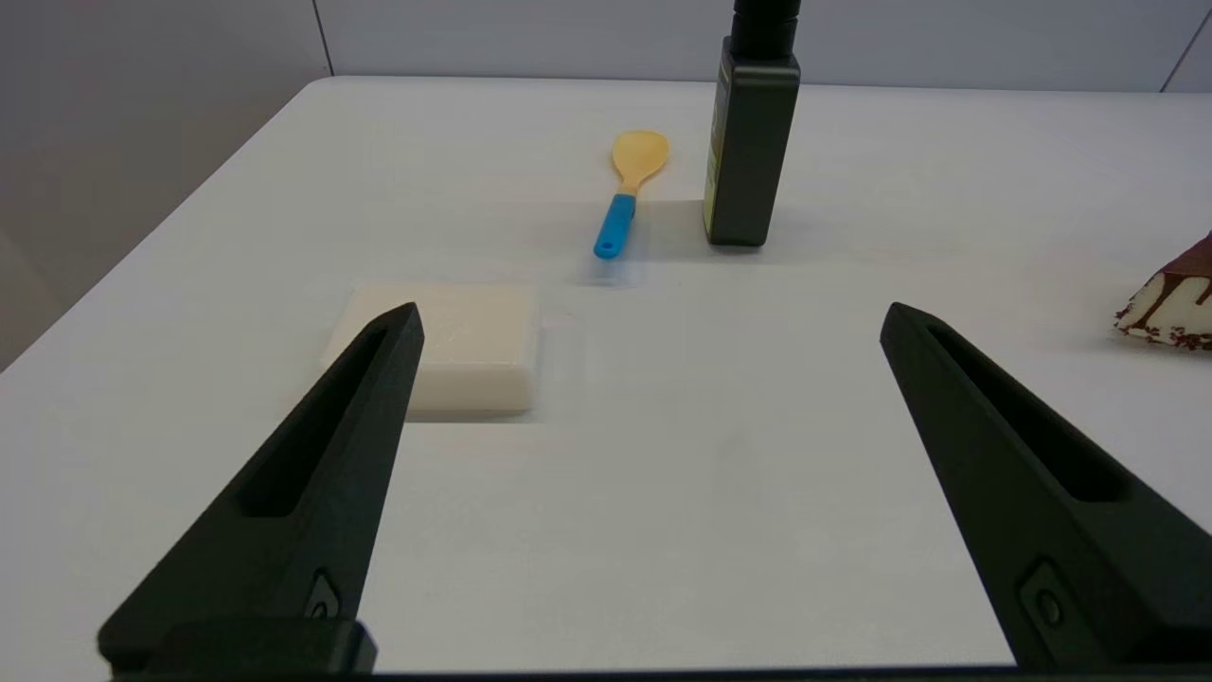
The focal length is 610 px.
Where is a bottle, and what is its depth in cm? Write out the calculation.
Location: (759, 67)
Edges: (714, 116), (790, 126)
Apparent size = sqrt((790 - 714)**2 + (126 - 116)**2) = 77 px
Physical size ~ 3.9 cm
Depth = focal length * physical size / apparent size = 610 * 3.9 / 77 = 30.9 cm
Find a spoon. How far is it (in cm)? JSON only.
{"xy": [641, 145], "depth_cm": 45.6}
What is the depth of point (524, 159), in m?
0.45
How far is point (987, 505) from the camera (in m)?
0.09
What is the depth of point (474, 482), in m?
0.23
